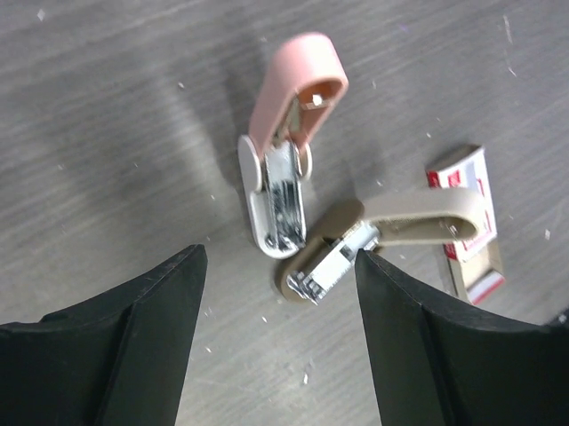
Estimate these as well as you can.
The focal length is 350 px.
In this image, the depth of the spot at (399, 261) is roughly 23.1 cm.
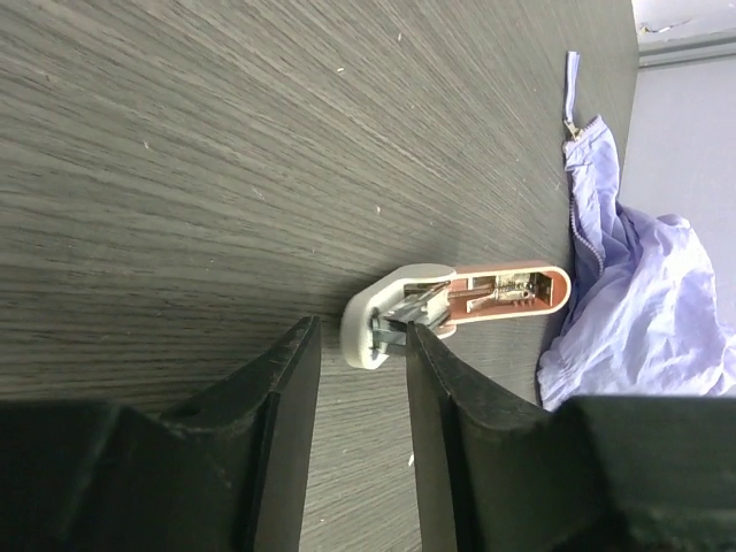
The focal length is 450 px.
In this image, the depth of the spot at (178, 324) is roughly 11.8 cm.
